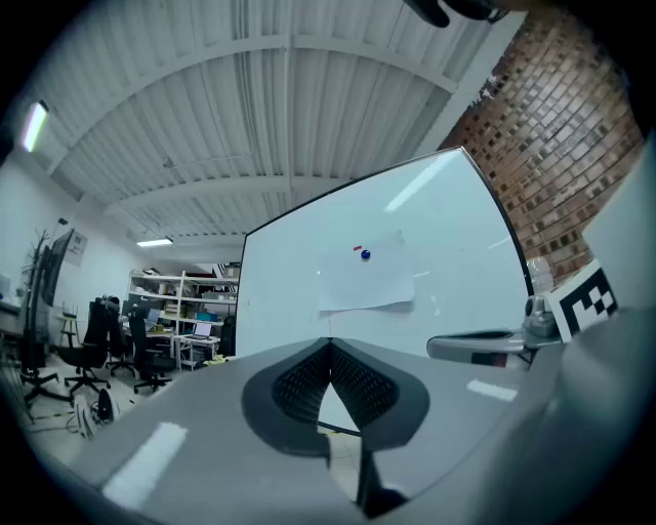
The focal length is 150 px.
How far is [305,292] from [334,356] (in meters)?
0.45

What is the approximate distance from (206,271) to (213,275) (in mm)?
205

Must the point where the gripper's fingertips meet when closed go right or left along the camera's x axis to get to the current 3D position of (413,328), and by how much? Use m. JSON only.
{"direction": "right", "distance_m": 0.204}

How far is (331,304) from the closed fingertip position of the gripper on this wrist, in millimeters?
374

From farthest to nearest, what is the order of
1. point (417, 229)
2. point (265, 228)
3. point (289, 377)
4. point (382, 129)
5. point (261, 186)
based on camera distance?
1. point (261, 186)
2. point (382, 129)
3. point (265, 228)
4. point (417, 229)
5. point (289, 377)

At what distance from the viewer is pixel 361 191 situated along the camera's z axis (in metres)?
0.54

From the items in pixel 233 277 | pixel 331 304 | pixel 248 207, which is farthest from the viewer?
pixel 233 277

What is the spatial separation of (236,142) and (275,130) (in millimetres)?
434

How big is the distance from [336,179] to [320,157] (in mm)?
389

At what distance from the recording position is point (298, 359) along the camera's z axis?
7.5cm

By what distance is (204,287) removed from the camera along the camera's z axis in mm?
2848

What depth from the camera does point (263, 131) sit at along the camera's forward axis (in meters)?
1.19

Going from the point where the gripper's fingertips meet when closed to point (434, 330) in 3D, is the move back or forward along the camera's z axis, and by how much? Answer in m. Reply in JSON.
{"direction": "forward", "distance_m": 0.199}

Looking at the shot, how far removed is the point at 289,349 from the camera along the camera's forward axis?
0.292 ft

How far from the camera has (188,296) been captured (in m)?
2.43

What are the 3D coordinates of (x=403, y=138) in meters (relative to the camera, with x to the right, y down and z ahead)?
(0.805, -1.302, 1.296)

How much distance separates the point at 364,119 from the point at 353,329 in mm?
1715

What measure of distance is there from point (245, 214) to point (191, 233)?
58.37 inches

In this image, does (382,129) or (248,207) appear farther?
(248,207)

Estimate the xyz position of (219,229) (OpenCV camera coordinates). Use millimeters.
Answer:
(-2084, -621, 2617)

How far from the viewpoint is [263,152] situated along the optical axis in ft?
4.65

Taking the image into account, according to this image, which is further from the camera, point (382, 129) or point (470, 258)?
point (382, 129)

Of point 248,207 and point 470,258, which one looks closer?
point 470,258

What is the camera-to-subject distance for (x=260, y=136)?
1245 mm

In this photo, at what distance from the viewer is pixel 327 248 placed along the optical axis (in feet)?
1.80

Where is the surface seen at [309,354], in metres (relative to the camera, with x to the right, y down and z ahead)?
(-0.011, 0.055, 0.083)

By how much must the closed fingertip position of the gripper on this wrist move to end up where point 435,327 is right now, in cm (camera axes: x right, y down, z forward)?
(24.8, 10.5, 20.0)
